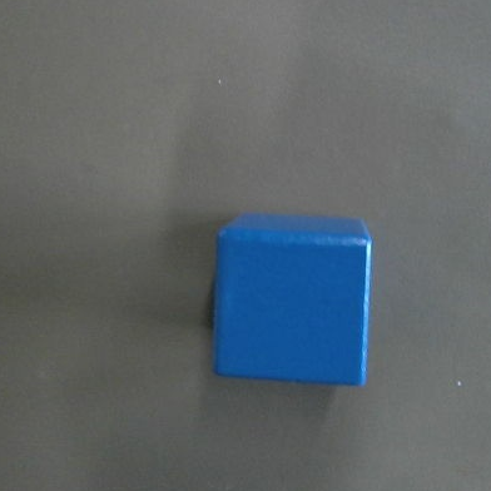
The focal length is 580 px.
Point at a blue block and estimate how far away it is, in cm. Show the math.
Position in the image: (292, 272)
Edges: (215, 296), (369, 301)
Span in the image = sqrt((369 - 215)**2 + (301 - 296)**2) = 154 px
Physical span ~ 5.0 cm
Distance from the camera = focal length * physical span / span in the image = 580 * 5.0 / 154 = 18.8 cm
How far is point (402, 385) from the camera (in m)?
0.239
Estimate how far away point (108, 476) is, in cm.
25.2
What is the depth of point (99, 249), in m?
0.245
